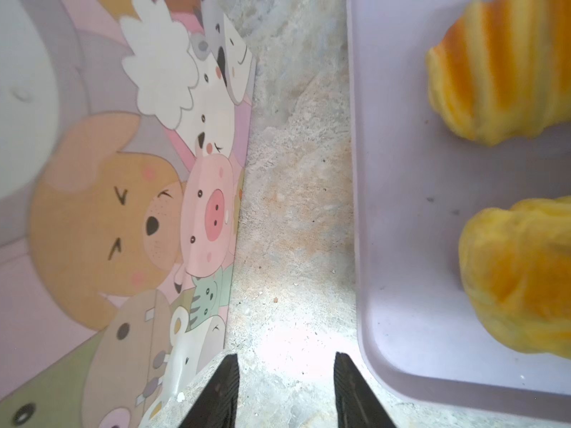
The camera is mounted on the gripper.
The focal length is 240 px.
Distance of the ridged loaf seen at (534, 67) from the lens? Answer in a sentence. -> In this image, the depth of the ridged loaf seen at (534, 67) is roughly 100 mm.
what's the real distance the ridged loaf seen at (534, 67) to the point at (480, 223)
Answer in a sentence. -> The ridged loaf seen at (534, 67) and the point at (480, 223) are 60 mm apart.
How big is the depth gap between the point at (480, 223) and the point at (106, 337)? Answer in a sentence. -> Relative to the camera, the point at (480, 223) is deeper than the point at (106, 337) by 32 mm.
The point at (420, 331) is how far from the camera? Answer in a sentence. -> The distance from the camera to the point at (420, 331) is 141 mm.
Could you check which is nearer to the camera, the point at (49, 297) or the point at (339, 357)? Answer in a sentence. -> Between the point at (49, 297) and the point at (339, 357), the one closer to the camera is the point at (49, 297).
